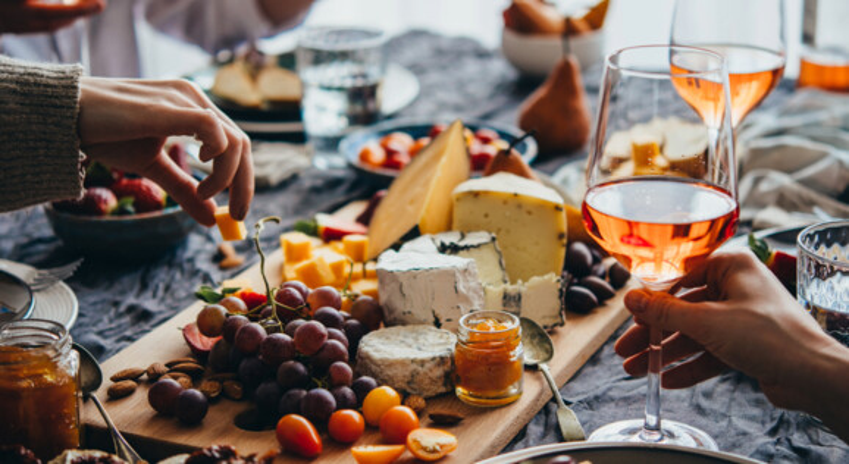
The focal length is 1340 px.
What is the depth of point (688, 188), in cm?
72.5
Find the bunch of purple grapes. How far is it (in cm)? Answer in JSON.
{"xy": [294, 350], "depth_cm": 80.6}
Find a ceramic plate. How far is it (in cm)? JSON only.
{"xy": [290, 115], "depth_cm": 123.0}
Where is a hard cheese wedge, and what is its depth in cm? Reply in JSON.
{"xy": [422, 191], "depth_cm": 96.7}
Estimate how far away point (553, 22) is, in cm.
131.7
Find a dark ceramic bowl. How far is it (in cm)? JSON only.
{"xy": [122, 232], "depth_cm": 97.2}
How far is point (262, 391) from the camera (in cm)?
79.4
